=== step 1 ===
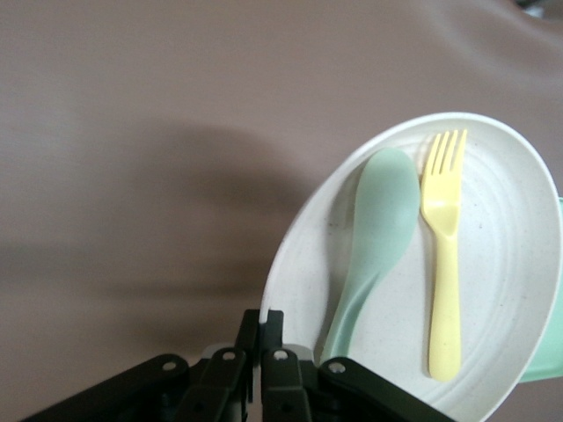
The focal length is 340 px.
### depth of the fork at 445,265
19.5 centimeters

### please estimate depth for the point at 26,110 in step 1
24.0 centimeters

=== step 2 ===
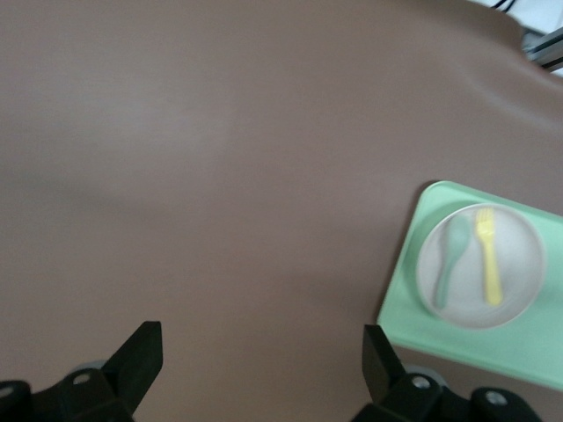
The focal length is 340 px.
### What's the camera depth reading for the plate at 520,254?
51.9 centimeters

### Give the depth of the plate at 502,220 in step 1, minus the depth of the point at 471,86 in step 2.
-31.0 centimeters

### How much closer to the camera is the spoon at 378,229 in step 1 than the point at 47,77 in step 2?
32.6 centimeters

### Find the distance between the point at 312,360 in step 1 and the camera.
12.7 centimeters

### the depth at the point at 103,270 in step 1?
27.2 centimeters

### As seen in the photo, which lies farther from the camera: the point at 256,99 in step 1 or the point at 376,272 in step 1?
the point at 256,99 in step 1

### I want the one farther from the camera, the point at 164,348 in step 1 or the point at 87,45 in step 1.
the point at 164,348 in step 1

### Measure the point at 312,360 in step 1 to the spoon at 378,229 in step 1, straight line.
7.1 centimeters

